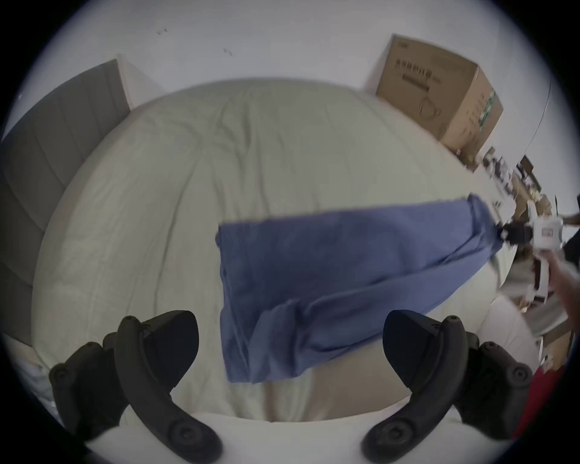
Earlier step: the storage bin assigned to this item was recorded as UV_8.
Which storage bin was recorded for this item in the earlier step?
UV_8
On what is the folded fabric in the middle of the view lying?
The folded fabric is lying on a bed.
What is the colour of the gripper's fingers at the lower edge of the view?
The gripper's fingers are black.
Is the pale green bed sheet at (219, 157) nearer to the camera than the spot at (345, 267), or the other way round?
The nearer one is the spot at (345, 267).
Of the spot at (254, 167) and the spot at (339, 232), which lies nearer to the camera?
Looks like the spot at (339, 232).
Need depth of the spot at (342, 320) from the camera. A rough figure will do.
I'd estimate 143 millimetres.
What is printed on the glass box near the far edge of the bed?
The box is cardboard, not glass.
